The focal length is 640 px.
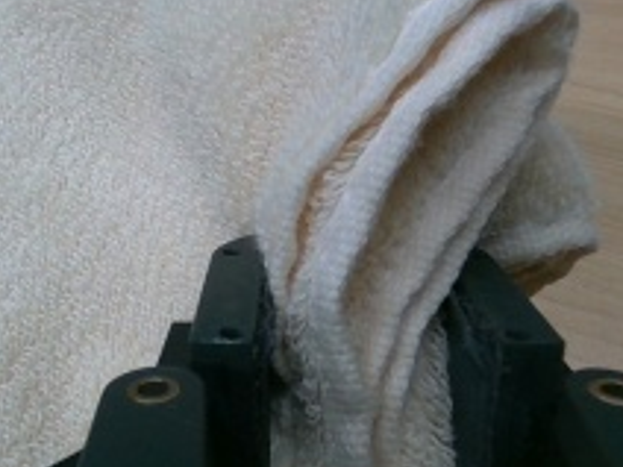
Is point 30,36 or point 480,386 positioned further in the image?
point 30,36

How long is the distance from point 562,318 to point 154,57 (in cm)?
14.9

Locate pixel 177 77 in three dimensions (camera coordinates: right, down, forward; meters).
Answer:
(-0.021, -0.024, 0.098)

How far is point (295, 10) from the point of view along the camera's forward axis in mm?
90

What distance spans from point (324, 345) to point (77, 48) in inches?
2.72

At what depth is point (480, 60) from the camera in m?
0.076

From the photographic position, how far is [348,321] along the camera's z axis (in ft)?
0.254

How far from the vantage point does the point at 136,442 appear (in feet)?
0.198

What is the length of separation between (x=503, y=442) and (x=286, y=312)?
3.0 centimetres

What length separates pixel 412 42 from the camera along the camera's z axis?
0.078 meters

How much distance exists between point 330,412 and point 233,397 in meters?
0.012

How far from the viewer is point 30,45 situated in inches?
4.38

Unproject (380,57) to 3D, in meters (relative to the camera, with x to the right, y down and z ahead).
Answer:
(0.009, -0.022, 0.081)

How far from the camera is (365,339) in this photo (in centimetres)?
7.8

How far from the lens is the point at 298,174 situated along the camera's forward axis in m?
0.082

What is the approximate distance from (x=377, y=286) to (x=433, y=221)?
1.1cm

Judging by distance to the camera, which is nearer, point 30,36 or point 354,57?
point 354,57

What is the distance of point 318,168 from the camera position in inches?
3.16

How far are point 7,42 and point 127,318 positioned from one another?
0.058 meters

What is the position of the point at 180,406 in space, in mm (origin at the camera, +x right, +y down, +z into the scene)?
(-14, 18, 66)
